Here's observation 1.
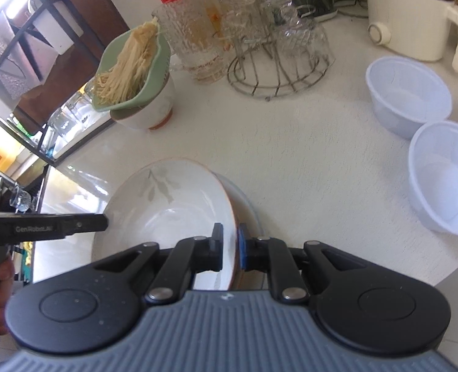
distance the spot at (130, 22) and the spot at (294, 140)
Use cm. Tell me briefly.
43.6cm or so.
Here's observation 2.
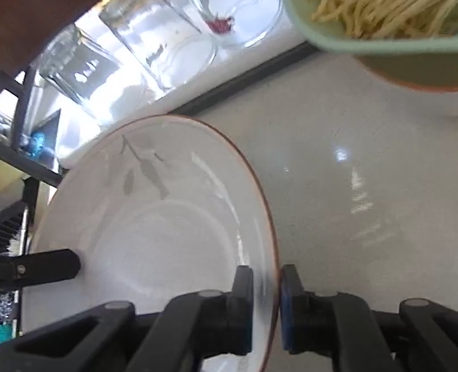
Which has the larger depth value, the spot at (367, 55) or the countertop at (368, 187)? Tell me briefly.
The countertop at (368, 187), it's more distant.
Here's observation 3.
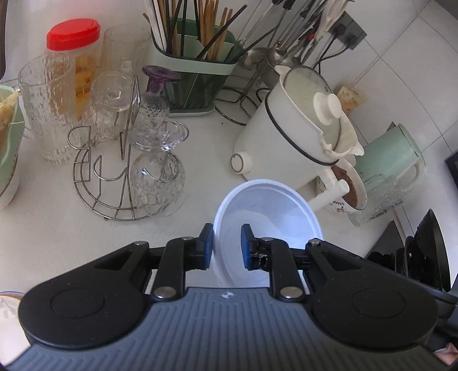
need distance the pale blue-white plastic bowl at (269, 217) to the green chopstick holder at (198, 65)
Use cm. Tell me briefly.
Roughly 26.1cm.
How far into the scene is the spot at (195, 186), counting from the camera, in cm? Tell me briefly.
I'd estimate 34.9cm.
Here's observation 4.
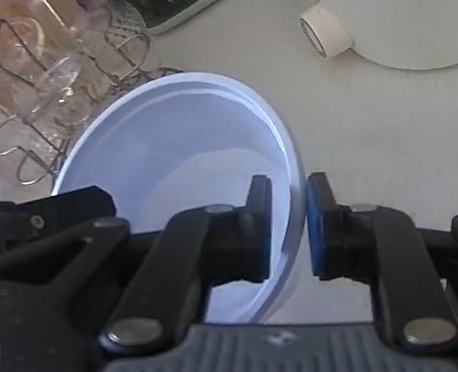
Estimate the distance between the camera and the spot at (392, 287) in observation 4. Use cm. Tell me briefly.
Looks like 7.1cm.
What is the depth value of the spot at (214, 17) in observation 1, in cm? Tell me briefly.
About 29.6cm.
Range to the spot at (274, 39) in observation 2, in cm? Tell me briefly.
Roughly 28.5cm from the viewpoint.
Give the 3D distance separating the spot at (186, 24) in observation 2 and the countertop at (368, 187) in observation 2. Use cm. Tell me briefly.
That's roughly 20.7cm.
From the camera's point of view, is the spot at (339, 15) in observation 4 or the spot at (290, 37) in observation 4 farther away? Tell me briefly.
The spot at (290, 37) in observation 4, I'd say.
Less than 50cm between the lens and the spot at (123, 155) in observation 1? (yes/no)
yes
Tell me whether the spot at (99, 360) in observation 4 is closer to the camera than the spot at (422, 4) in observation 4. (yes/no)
yes
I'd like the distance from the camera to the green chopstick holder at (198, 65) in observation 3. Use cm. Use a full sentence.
The camera is 31.2cm from the green chopstick holder at (198, 65) in observation 3.
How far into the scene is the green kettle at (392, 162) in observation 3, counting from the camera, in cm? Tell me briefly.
Close to 47.8cm.
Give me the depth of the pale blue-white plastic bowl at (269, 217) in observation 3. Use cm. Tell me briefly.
About 22.1cm from the camera.
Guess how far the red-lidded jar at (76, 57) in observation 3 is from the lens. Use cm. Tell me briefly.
The depth is 20.5cm.
